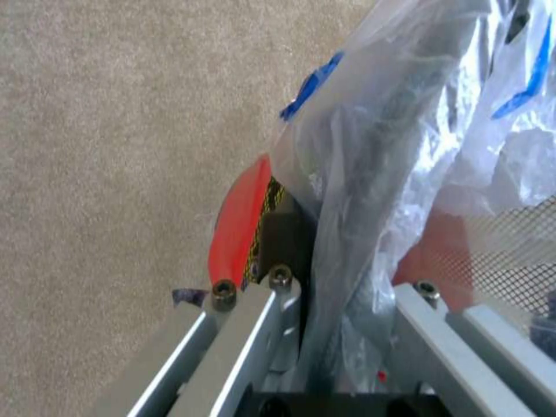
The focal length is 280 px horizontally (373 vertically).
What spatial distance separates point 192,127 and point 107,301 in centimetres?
22.8

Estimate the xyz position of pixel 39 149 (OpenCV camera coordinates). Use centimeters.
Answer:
(-31.6, -5.9, 37.1)

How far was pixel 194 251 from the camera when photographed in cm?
43.6

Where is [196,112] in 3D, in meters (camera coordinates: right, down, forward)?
(-0.133, -0.118, 0.463)

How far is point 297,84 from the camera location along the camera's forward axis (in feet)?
1.808

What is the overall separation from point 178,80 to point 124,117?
3.73 inches

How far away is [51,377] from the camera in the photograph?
343mm

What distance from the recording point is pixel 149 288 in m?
0.405

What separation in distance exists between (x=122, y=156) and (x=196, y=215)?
0.407ft

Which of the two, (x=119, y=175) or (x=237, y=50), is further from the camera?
(x=237, y=50)

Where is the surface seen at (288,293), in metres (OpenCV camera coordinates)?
(0.004, 0.022, 0.096)

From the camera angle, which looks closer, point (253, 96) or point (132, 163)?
point (132, 163)

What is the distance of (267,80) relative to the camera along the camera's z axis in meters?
0.525

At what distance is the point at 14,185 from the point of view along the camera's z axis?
358 millimetres

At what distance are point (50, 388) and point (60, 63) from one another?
32.2 cm

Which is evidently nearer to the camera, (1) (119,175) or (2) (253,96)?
(1) (119,175)

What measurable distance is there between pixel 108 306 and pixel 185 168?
7.12 inches

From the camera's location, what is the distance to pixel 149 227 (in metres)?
0.414

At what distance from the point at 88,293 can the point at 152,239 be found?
0.310ft

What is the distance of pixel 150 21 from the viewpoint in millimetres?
449

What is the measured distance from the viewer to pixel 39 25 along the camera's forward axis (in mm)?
386
